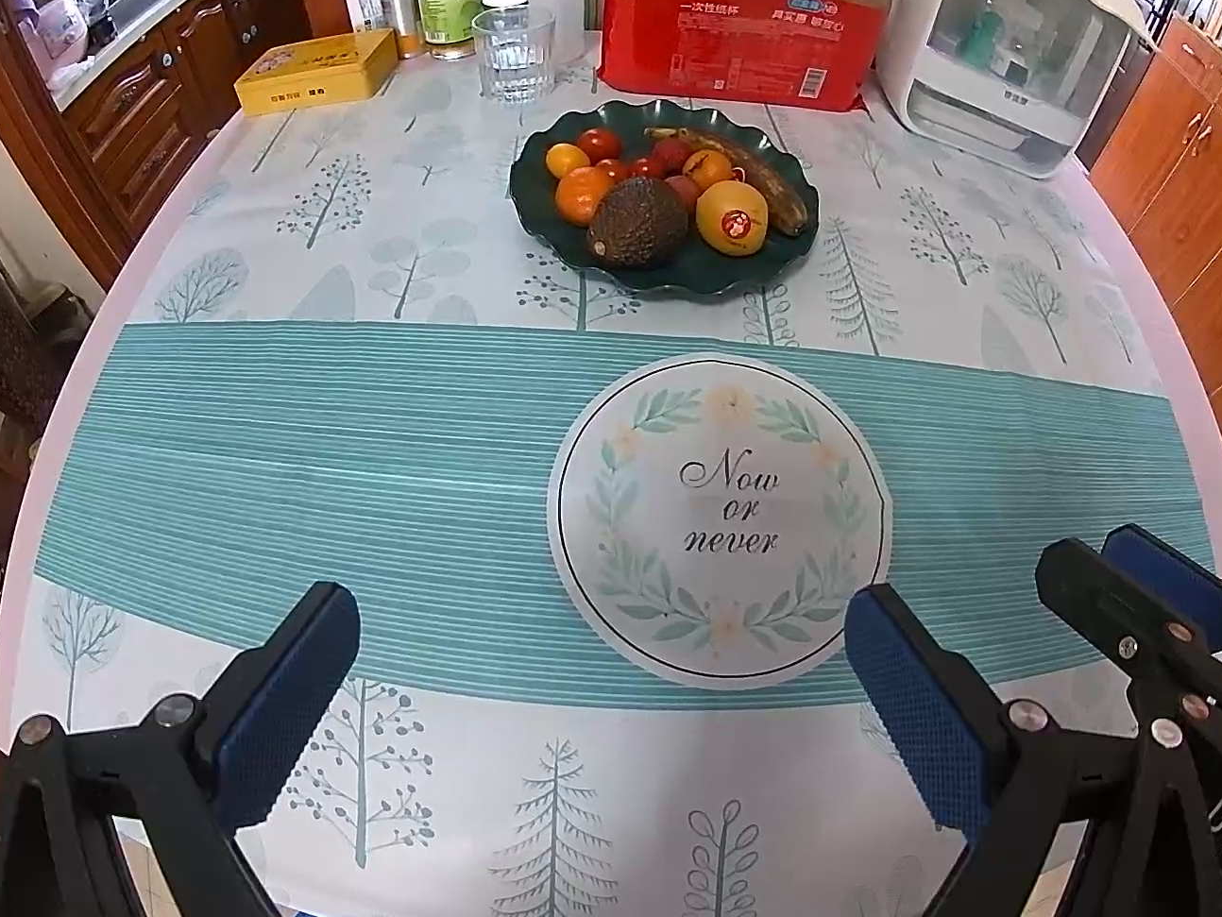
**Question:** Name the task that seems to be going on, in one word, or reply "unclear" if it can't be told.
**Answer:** unclear

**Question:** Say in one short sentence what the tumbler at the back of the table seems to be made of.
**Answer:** The tumbler seems to be made of clear glass or clear plastic.

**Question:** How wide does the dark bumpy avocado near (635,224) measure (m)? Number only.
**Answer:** 0.068

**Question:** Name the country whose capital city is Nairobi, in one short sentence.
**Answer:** Nairobi is the capital of Kenya.

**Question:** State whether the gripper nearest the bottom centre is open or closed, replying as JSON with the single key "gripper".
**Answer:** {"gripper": "open"}

